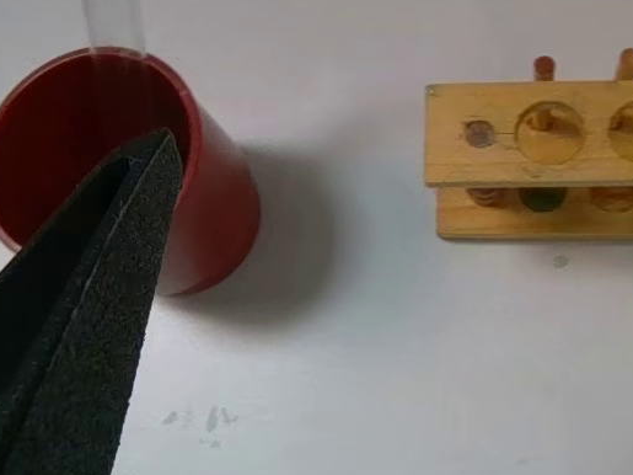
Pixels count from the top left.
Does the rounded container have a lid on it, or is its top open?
Its top is open
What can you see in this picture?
A red cup, a wooden stand with round holes and pegs, and part of a dark gripper over a white surface.
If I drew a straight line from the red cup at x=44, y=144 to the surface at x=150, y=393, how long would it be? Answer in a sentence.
From the red cup at x=44, y=144 to the surface at x=150, y=393 it is 11.4 centimeters.
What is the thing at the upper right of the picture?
A wooden rack with round holes
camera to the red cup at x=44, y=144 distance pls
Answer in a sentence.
Measured from the camera, the red cup at x=44, y=144 is 32.1 centimeters away.
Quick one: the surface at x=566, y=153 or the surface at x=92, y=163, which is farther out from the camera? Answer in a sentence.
Of the surface at x=92, y=163 and the surface at x=566, y=153, the more remote from the camera is the surface at x=92, y=163.
